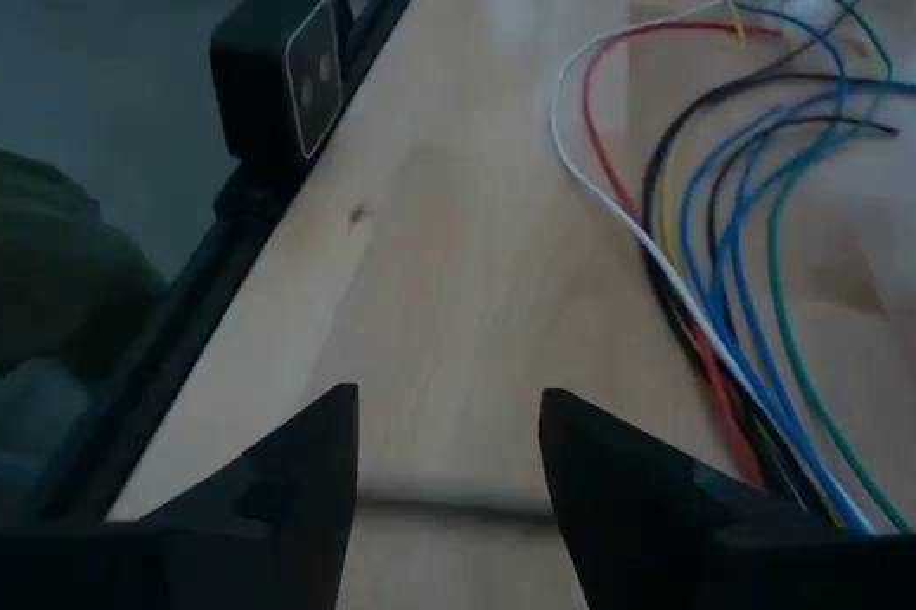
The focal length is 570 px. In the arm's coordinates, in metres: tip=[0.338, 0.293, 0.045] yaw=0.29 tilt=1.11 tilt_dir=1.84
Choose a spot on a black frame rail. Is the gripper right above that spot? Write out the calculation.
Black frame rail: pixel (212, 260)
Spot straight below the gripper: (430, 502)
Offset right in the picture ≈ -0.070 m
Offset up in the picture ≈ 0.080 m
Picture right, in the arm's axes = (cos(yaw), sin(yaw)) = (cos(0.29), sin(0.29)) = (0.958, 0.286)
Picture up, in the arm's axes = (-sin(yaw), cos(yaw)) = (-0.286, 0.958)
Move = offset right × picture right + offset up × picture up = -0.070 × (0.958, 0.286) + 0.080 × (-0.286, 0.958) = (-0.090, 0.057) m
Goal = tip + move = (0.338, 0.293) + (-0.090, 0.057) = (0.248, 0.350) m
Length of the move = √((-0.090)² + 0.057²) = 0.107 m
Lined up (within 0.02 m)? 0.107 ≥ 0.02, so no
